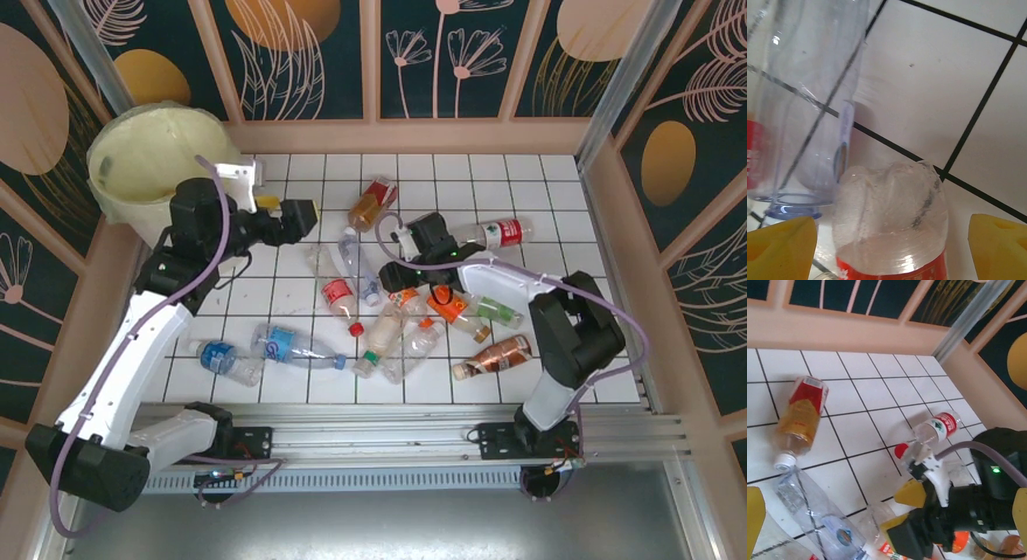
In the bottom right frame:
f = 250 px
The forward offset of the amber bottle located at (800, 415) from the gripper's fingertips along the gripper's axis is 30.2cm.
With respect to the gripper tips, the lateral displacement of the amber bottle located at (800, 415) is 14.5cm to the left.
